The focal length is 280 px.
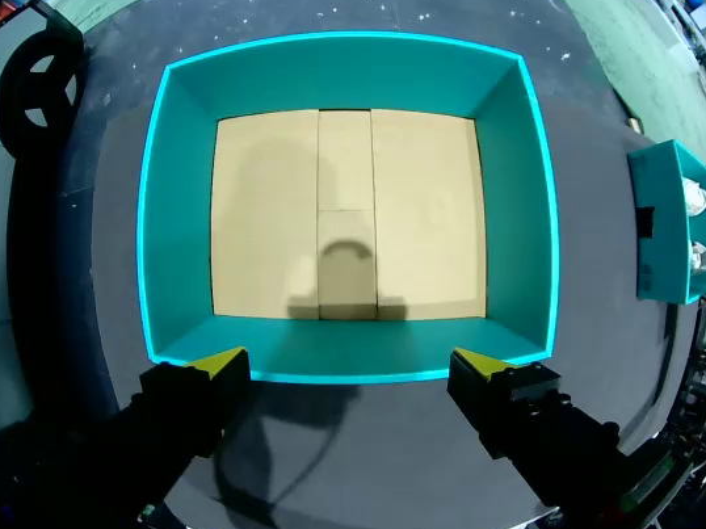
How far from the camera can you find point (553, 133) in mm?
320

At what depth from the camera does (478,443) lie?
348 millimetres

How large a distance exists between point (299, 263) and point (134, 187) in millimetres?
304

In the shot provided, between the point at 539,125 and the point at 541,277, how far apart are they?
0.142 m

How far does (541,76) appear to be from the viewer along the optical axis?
312 mm

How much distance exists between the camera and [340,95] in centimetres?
28.6

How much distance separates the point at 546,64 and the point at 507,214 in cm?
35.4

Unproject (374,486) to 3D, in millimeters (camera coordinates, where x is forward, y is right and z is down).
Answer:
(351, 32, 368)

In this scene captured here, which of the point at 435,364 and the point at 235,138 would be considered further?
the point at 235,138

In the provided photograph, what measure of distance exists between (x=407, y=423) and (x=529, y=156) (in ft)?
1.199

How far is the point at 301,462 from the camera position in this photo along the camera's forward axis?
0.348 meters

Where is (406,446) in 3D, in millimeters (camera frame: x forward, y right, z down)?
(346, 77, 274)

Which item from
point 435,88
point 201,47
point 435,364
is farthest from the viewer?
point 201,47

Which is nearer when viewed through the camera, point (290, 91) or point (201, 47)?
point (290, 91)

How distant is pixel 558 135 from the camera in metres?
0.320

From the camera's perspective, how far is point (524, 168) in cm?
22.4

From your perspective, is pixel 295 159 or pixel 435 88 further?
pixel 295 159

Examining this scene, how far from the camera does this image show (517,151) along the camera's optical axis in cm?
23.1

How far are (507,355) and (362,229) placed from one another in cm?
21.0

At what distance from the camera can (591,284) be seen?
33.4 centimetres

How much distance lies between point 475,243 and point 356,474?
39.1 centimetres

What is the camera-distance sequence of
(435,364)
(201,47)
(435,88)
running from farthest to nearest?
(201,47) → (435,88) → (435,364)

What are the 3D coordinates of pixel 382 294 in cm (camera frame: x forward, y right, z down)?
(32.8, 3.5, 3.6)
